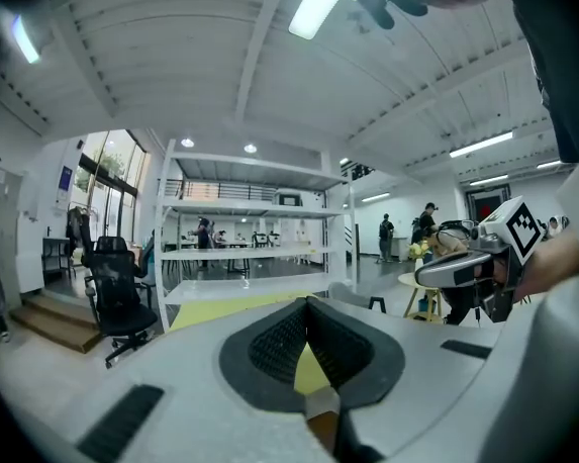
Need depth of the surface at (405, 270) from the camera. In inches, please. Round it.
about 126 inches
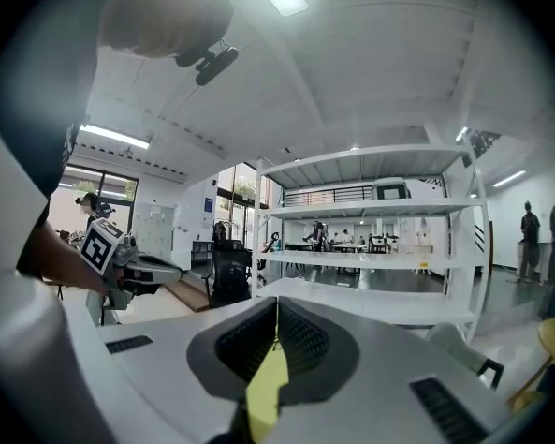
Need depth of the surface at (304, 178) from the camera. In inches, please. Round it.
about 61 inches
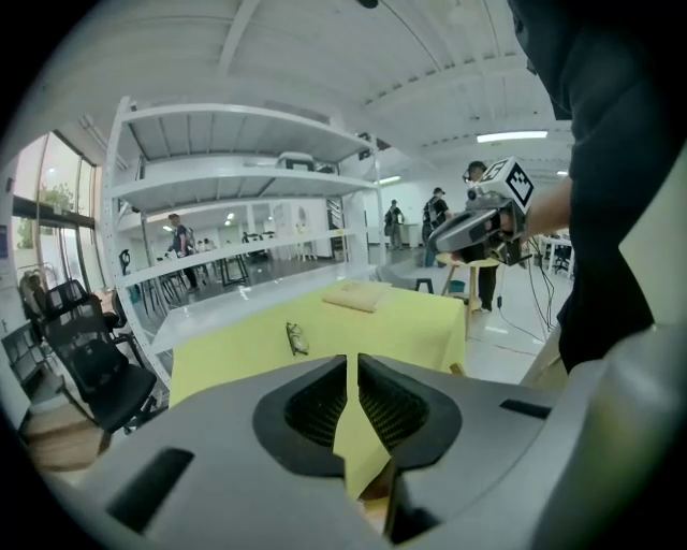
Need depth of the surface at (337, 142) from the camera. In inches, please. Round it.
about 48 inches
